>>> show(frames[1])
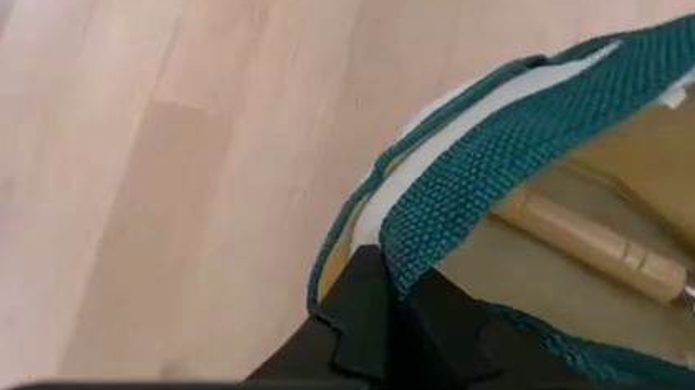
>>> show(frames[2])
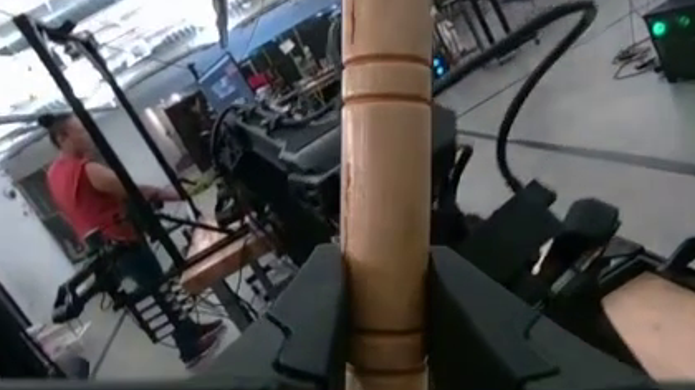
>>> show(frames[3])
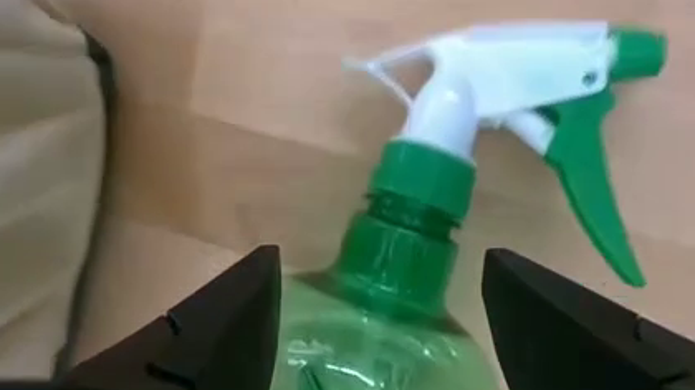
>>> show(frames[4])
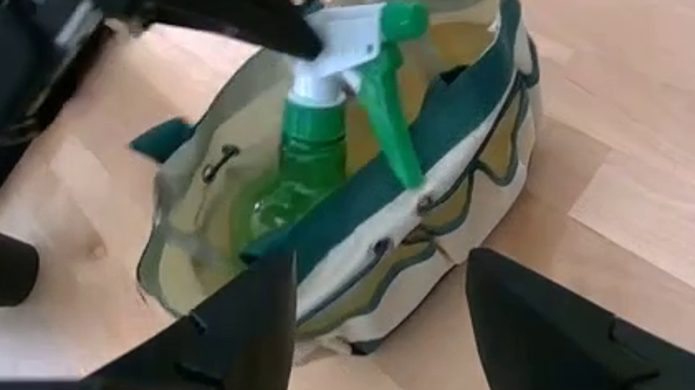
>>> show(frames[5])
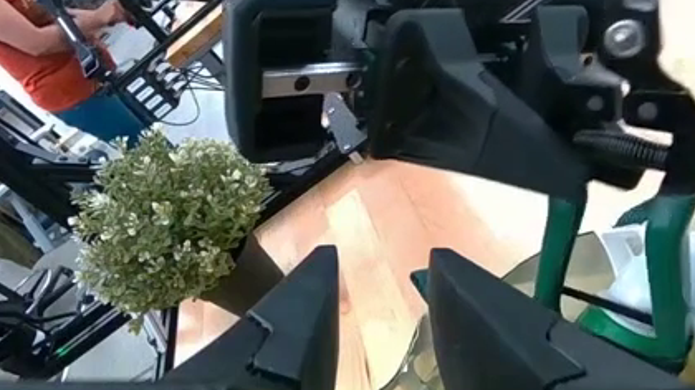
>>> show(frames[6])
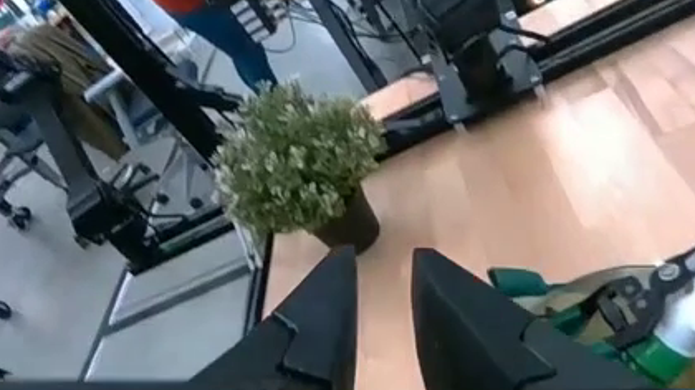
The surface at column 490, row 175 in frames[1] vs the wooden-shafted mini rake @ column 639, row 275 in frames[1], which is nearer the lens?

the surface at column 490, row 175 in frames[1]

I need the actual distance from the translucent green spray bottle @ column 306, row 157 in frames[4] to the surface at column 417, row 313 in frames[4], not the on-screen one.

15.4 centimeters

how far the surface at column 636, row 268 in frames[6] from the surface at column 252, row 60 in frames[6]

197.9 centimeters

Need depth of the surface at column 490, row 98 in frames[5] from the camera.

15.6 centimeters

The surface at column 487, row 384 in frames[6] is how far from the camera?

7.1 centimeters

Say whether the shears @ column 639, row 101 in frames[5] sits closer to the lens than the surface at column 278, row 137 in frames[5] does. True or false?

true

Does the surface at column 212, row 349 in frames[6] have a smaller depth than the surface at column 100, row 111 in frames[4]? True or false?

false

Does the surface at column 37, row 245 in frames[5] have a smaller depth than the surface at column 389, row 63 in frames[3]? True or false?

false

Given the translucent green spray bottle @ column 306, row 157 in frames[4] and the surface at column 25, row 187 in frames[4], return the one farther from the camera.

the surface at column 25, row 187 in frames[4]

